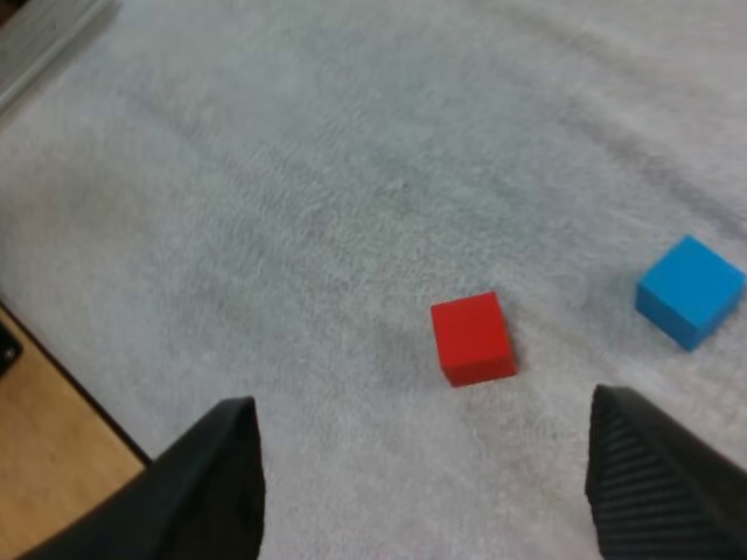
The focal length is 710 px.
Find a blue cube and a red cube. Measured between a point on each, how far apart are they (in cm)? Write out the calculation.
Blue cube: at (689, 292), depth ≈ 36.5 cm
Red cube: at (473, 341), depth ≈ 38.6 cm
Difference in the image plane ≈ 11.0 cm
Depth difference = 38.6 - 36.5 = 2.1 cm
Straight-line distance = sqrt(difference in the image plane^2 + depth difference^2) = sqrt(11.0^2 + 2.1^2) = 11.2 cm
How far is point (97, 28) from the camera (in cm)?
63.3
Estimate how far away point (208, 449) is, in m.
0.098
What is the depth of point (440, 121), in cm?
49.3
